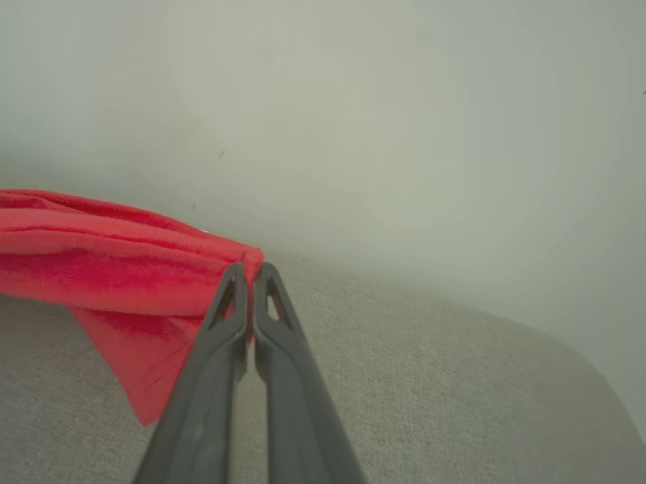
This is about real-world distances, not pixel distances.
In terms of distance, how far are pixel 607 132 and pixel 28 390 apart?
1.665ft

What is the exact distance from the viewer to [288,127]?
0.404 metres

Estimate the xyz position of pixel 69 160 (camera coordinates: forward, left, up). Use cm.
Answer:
(46.3, 35.3, 11.4)

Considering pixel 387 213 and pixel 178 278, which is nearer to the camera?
pixel 178 278

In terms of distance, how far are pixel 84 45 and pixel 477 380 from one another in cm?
50.8

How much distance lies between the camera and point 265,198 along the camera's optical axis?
0.467 metres

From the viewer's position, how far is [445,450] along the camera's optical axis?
0.829 ft

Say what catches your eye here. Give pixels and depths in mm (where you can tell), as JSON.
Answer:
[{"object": "garment", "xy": [33, 251]}, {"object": "pale wall", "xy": [384, 79], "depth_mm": 364}]

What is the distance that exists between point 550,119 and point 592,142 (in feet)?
0.159

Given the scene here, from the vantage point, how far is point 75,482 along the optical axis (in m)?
0.162

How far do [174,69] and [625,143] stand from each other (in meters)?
0.454

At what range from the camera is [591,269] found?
1.567 ft

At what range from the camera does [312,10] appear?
1.087 feet

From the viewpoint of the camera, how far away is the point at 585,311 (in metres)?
0.521

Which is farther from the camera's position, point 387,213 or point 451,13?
point 387,213

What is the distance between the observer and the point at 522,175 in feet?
1.355

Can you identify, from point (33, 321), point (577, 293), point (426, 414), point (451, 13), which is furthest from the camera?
point (577, 293)

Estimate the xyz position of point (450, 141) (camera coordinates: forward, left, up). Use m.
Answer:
(0.397, -0.129, 0.104)
